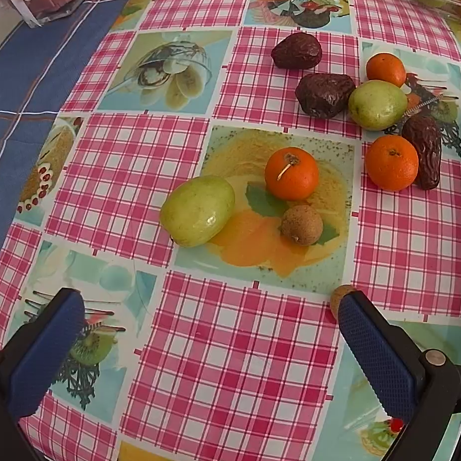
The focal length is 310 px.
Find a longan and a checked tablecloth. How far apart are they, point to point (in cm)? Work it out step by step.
Longan: pixel (301, 225), depth ~ 17.2 cm
Checked tablecloth: pixel (229, 348), depth ~ 17.0 cm
Offset in the image plane ~ 8.6 cm
Depth offset = 17.2 - 17.0 = 0.2 cm
Total distance = sqrt(offset in the image plane**2 + depth offset**2) = sqrt(8.6**2 + 0.2**2) = 8.6 cm
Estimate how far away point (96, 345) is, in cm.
18.2
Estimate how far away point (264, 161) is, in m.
0.21
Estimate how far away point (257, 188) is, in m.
0.21
